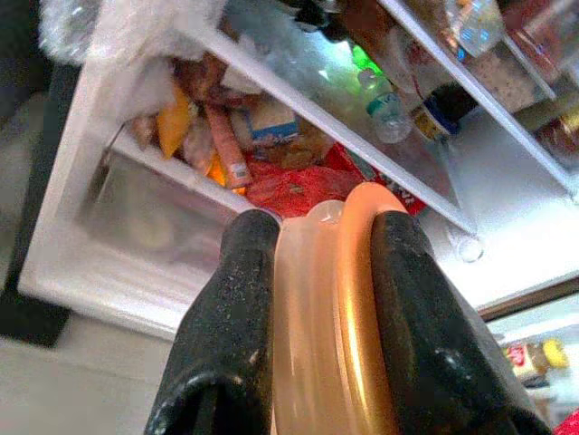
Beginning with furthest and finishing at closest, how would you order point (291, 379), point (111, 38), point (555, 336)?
point (555, 336) → point (111, 38) → point (291, 379)

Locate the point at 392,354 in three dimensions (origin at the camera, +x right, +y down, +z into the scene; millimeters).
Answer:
(18, 25, 66)

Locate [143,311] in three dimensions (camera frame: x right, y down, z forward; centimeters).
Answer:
(-30.4, 19.4, 74.0)

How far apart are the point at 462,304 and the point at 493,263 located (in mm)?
638

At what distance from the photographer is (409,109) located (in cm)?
58.2

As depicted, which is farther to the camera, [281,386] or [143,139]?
[143,139]

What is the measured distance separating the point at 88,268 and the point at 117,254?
62 mm

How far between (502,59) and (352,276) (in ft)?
1.51

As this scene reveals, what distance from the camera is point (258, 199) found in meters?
0.66

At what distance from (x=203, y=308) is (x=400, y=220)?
0.171ft

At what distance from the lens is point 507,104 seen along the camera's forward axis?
47.4 centimetres

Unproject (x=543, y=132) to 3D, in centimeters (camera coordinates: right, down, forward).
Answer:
(36.5, -12.0, 53.2)

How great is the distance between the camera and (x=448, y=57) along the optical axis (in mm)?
404

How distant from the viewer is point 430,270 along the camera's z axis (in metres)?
0.07

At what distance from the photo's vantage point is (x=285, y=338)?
76 mm

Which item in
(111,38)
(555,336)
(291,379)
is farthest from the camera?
(555,336)

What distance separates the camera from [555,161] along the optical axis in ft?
1.78

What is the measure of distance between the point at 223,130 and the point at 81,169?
226mm

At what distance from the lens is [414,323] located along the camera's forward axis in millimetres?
61

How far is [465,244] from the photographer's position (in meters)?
0.67

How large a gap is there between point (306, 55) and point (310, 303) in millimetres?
611

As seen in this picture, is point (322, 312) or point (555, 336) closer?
point (322, 312)

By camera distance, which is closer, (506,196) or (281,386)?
(281,386)
